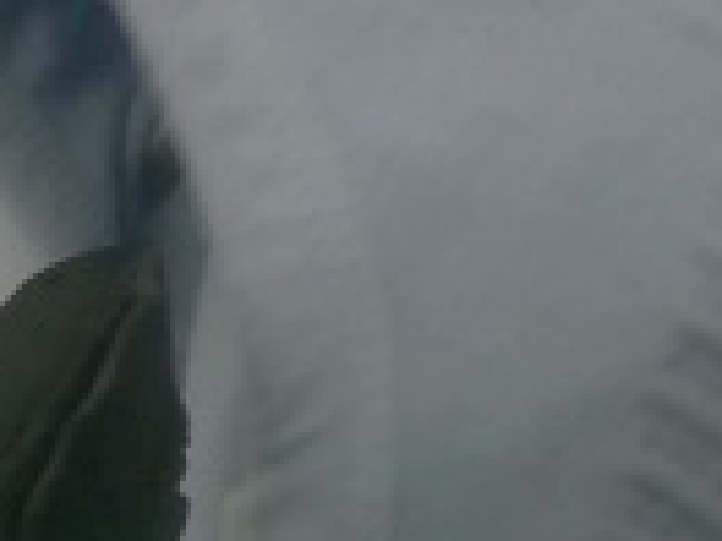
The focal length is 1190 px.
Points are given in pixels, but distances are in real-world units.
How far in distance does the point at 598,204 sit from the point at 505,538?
29mm

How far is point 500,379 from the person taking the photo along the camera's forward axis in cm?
9.6

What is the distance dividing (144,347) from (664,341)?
0.042 m

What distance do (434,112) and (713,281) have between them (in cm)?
2.8

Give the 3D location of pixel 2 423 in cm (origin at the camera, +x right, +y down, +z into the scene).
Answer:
(-2.2, 0.9, 7.4)

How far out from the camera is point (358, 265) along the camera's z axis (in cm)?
9.7

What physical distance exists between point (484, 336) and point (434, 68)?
0.085 ft

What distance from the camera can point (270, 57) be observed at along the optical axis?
4.13 inches

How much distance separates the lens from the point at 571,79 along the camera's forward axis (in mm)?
106

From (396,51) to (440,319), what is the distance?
0.027m

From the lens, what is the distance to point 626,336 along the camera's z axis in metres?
0.097

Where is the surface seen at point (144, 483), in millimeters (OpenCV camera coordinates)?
(-16, 15, 87)

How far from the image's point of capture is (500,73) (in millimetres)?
106

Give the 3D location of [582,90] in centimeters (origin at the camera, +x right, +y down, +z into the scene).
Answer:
(2.0, -1.6, 10.5)

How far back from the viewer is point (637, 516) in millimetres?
96

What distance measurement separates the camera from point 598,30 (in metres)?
0.111

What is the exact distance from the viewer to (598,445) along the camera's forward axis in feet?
0.314
